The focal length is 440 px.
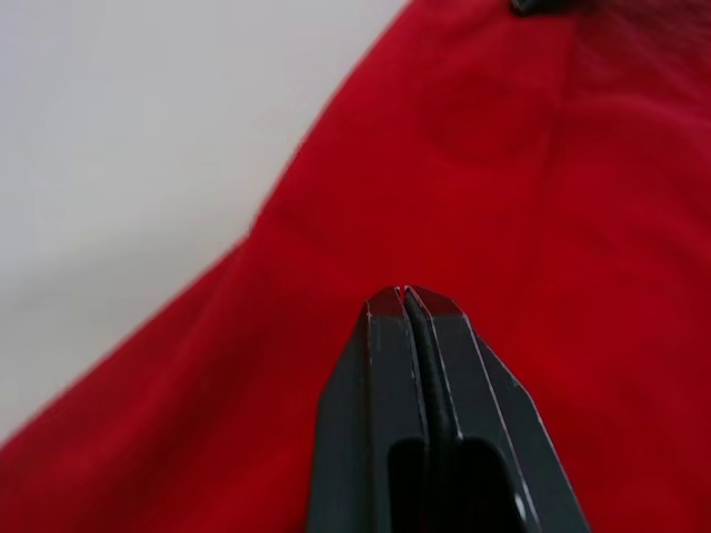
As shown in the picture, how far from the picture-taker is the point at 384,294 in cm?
8.5

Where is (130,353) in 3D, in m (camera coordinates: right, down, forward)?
(-0.049, 0.019, 0.094)

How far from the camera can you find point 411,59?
15.8 cm

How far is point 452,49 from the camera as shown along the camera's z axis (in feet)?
0.530

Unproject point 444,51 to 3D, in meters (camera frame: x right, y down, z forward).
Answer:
(0.033, -0.079, 0.161)

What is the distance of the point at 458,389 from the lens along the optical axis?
0.198ft

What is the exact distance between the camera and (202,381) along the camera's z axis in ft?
0.285

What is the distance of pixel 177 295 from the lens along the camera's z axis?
10.0 centimetres

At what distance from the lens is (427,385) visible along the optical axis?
6.3 centimetres

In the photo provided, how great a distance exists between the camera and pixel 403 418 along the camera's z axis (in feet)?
0.186

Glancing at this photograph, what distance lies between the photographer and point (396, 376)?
6.2 cm

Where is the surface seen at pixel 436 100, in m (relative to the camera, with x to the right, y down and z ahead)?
(0.027, -0.056, 0.147)
